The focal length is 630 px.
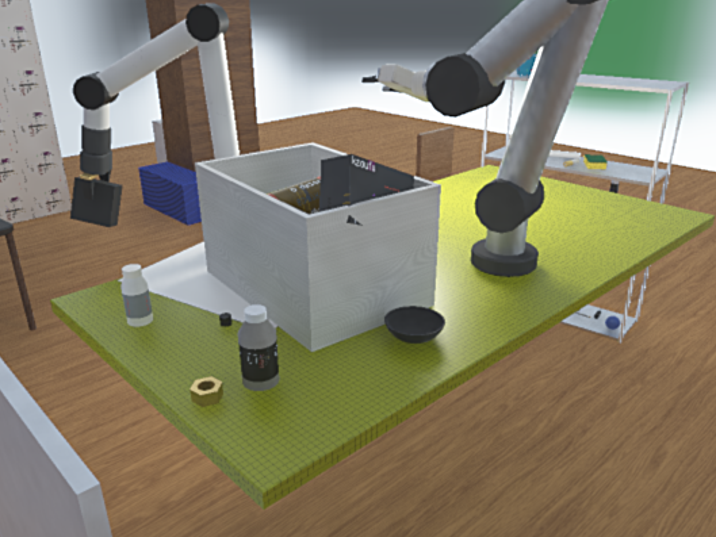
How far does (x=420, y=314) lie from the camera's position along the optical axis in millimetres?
1050

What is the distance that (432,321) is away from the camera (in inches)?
40.81

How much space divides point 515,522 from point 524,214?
92.6 cm

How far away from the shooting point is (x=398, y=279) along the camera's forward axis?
3.416ft

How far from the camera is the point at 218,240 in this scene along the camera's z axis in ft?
3.824

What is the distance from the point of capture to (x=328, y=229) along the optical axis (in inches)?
36.09

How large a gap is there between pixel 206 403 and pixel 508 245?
26.20 inches

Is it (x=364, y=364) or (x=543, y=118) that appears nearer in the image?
(x=364, y=364)

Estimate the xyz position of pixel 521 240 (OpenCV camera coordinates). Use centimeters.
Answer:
(31.8, -5.5, 123.3)

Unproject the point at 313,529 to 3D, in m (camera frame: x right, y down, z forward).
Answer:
(-0.117, 0.686, 1.641)

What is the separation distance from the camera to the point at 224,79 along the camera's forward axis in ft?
3.907

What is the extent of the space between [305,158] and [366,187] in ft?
1.204

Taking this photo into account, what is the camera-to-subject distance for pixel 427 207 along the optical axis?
1026 mm

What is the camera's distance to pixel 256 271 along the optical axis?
3.497 ft

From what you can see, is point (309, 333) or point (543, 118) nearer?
point (309, 333)

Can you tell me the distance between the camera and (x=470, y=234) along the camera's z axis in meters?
1.437

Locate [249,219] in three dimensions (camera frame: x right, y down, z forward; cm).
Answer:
(-17.8, -8.0, 103.6)

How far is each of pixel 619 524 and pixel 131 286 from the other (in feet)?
4.575

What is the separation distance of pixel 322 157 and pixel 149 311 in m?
0.461

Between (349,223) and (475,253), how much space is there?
40.2 centimetres
